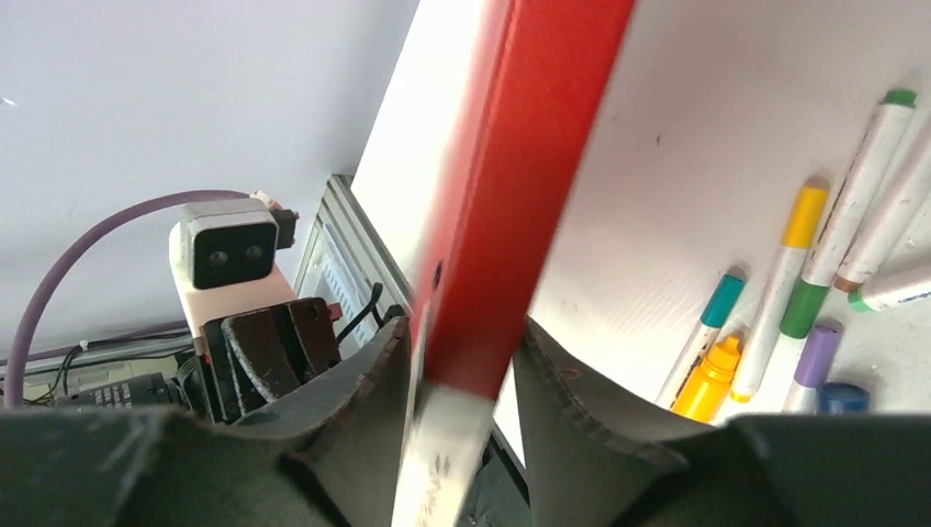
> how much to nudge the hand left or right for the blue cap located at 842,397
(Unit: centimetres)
I'd say 17.9 cm right.
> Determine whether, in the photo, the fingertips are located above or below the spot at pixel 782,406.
In the photo, the fingertips are above the spot at pixel 782,406.
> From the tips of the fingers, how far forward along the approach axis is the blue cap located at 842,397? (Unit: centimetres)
Roughly 1.2 cm ahead of the tips.
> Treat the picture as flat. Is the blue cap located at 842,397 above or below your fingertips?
In the picture, the blue cap located at 842,397 is below the fingertips.
